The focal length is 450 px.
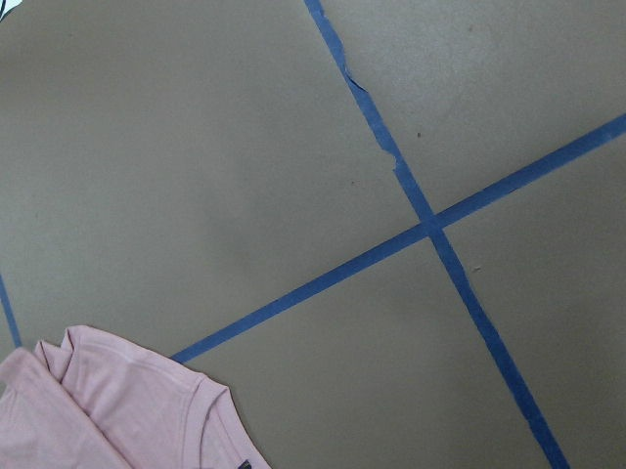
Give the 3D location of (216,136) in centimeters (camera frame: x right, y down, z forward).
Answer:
(-7.9, -7.8, 36.5)

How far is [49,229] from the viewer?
42.9 centimetres

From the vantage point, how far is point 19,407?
0.430m

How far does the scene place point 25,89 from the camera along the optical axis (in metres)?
0.453

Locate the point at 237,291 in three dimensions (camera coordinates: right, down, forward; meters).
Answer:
(-0.059, 0.045, 0.349)

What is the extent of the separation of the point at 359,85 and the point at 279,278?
152 mm

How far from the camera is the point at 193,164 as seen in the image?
1.217ft

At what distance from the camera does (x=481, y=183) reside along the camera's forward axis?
28.7cm

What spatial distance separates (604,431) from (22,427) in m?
0.478

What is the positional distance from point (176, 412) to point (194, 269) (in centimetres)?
11.6

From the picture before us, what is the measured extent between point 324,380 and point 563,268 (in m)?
0.171

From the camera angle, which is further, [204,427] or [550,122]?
[204,427]

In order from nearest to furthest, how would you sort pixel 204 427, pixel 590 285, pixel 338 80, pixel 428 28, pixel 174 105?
pixel 590 285 → pixel 428 28 → pixel 338 80 → pixel 204 427 → pixel 174 105

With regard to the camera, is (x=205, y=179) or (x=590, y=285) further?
(x=205, y=179)

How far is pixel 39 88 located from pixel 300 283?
338mm

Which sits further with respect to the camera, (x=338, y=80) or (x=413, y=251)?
(x=338, y=80)

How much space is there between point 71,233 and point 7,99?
0.172 meters

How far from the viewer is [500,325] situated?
0.279m

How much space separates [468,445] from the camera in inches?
11.09

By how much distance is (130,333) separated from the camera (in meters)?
0.385

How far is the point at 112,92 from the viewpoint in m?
0.409

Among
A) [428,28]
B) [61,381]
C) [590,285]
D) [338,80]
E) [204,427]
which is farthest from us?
[61,381]

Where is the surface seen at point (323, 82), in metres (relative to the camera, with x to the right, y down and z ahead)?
(0.007, -0.111, 0.333)
